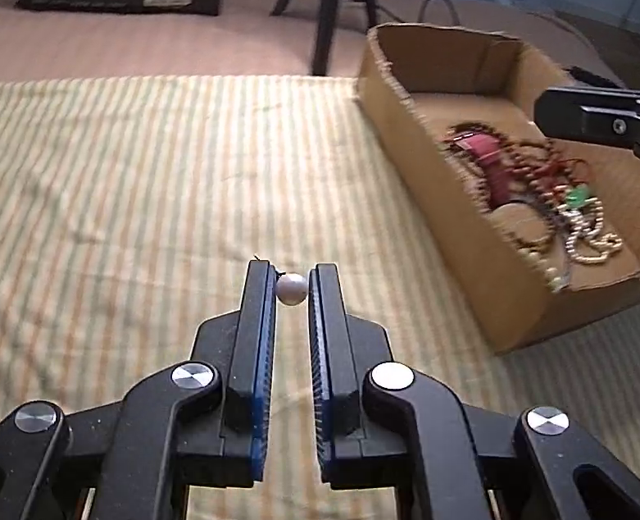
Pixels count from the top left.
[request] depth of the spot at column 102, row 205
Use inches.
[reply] 11.1 inches.
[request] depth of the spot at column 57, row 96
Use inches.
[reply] 13.1 inches.
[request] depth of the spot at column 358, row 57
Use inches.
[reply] 18.2 inches.
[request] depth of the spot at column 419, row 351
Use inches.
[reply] 10.2 inches.
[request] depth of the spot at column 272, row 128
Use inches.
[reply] 14.0 inches.
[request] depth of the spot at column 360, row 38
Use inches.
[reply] 19.3 inches.
